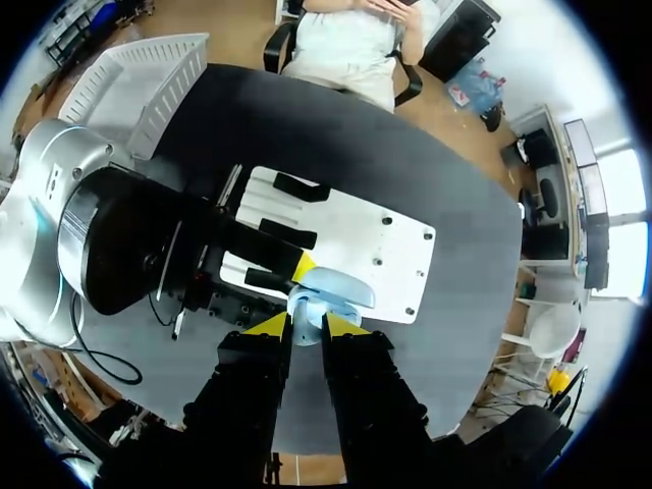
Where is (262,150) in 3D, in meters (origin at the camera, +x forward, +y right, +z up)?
(0.283, -0.074, 0.124)

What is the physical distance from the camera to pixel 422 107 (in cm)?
126.0

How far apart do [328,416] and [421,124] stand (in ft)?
5.367

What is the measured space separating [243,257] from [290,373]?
9.08 inches

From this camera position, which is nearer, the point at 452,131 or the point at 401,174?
the point at 401,174

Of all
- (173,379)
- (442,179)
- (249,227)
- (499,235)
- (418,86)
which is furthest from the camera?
(418,86)

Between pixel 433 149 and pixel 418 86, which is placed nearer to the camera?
pixel 433 149

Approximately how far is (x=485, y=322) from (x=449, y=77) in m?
2.095

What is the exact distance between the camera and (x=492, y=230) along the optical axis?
0.362m

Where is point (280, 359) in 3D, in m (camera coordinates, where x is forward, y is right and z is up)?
(0.077, -0.014, -0.049)

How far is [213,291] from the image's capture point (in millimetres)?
128

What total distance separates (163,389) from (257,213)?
340 millimetres

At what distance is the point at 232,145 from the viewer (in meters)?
0.275

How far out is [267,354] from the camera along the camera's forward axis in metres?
0.076

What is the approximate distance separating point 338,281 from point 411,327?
265mm

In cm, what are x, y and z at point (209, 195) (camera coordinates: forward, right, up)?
(26.5, -14.3, 5.8)

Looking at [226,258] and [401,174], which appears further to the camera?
[401,174]

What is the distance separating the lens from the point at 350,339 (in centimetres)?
9.0

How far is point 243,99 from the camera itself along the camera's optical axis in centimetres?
28.2

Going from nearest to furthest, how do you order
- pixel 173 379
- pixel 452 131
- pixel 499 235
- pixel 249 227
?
pixel 249 227 → pixel 173 379 → pixel 499 235 → pixel 452 131

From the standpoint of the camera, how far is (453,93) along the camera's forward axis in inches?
49.95

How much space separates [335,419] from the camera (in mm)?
274

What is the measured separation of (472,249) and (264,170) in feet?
1.314
